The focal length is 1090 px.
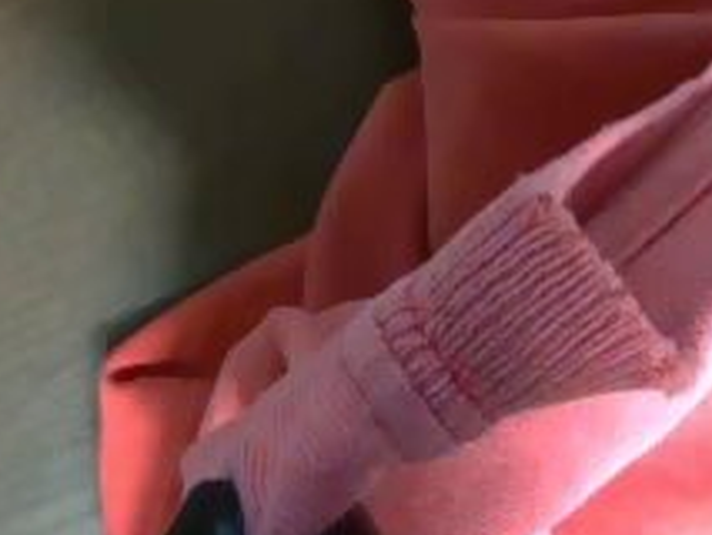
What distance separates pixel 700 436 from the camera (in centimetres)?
26.2

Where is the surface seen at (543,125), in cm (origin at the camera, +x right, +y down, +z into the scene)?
(4.4, -3.4, 25.9)

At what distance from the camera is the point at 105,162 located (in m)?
0.283

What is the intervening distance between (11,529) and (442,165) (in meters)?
0.147

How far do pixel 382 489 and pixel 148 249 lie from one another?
189 millimetres

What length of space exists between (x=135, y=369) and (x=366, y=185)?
7.5cm

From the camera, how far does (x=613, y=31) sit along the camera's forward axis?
0.257 m

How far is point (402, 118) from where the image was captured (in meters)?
0.273

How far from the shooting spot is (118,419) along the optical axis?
10.81 inches

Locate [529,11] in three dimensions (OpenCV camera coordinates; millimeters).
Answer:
(43, -64, 268)

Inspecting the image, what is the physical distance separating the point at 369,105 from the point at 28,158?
92mm

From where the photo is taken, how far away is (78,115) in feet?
0.925

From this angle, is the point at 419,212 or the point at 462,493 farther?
the point at 419,212

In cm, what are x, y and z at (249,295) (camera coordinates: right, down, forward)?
(-2.8, 0.7, 27.7)

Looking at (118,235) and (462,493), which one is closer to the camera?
(462,493)

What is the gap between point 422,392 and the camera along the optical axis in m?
0.105

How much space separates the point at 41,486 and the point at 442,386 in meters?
0.208

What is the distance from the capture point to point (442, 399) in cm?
10.5

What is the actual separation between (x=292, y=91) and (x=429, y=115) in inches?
1.56

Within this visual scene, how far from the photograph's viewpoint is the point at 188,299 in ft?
0.930
